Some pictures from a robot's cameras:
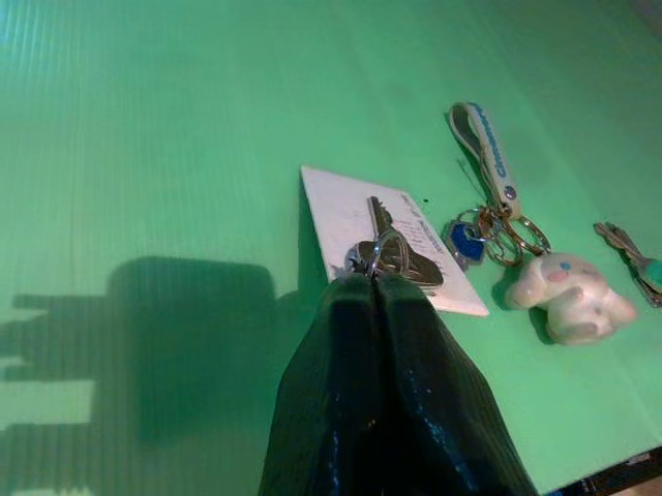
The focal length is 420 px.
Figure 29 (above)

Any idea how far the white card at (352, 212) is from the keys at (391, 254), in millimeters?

24 mm

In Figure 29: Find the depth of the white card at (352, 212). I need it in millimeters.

165 mm

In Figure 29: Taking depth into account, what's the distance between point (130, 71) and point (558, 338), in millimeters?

211 mm

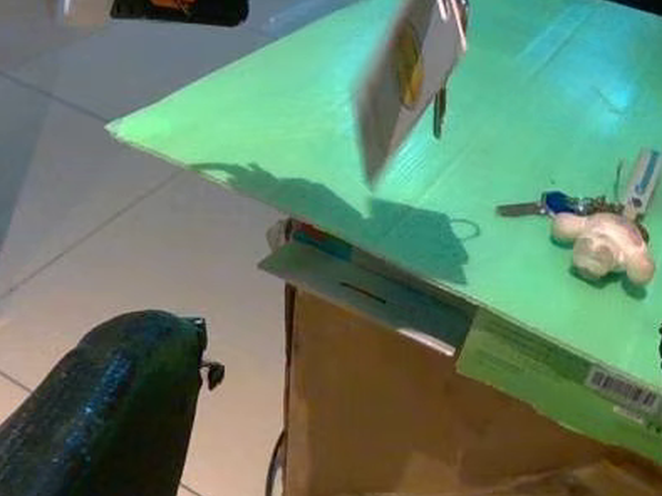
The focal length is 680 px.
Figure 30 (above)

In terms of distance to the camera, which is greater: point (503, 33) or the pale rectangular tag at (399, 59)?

point (503, 33)

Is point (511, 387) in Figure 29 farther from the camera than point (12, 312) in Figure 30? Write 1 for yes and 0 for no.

0

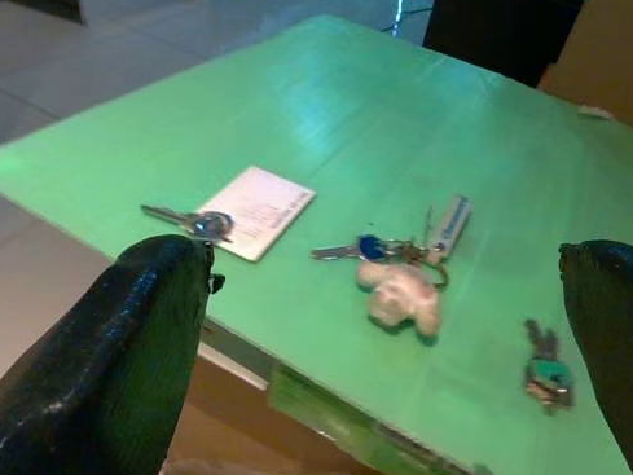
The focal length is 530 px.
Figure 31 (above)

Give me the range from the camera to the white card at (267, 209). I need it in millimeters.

339 mm

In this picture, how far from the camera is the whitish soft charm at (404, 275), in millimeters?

280 mm

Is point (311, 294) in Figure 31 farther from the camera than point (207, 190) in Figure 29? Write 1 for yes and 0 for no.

1

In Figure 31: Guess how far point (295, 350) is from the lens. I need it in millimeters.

267 mm

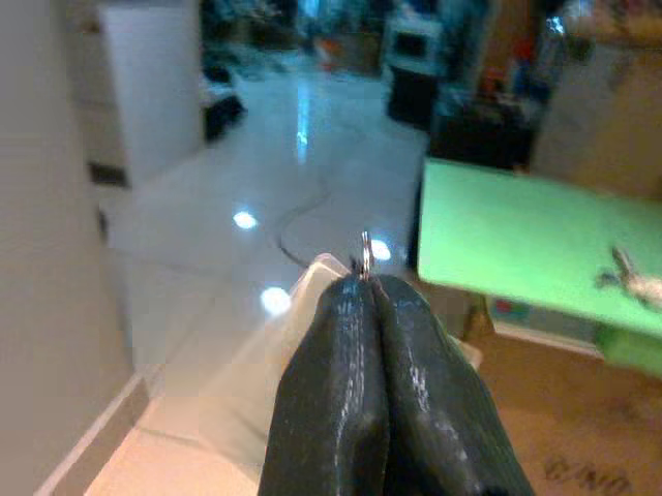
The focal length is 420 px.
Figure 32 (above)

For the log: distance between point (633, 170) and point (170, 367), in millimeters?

1106 mm

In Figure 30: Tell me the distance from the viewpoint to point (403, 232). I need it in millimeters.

345 mm

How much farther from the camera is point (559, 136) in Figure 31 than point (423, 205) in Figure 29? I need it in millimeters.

308 mm

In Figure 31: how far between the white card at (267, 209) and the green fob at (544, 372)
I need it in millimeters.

187 mm

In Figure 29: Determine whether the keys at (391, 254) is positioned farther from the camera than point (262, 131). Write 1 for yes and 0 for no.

0

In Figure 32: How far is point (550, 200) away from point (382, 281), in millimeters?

803 mm

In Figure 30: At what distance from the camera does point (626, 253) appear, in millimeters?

323 mm

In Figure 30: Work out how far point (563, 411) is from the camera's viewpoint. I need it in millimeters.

324 mm

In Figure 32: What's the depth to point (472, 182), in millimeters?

807 mm

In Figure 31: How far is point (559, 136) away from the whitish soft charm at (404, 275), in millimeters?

319 mm

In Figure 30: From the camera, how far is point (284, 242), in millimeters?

390 mm

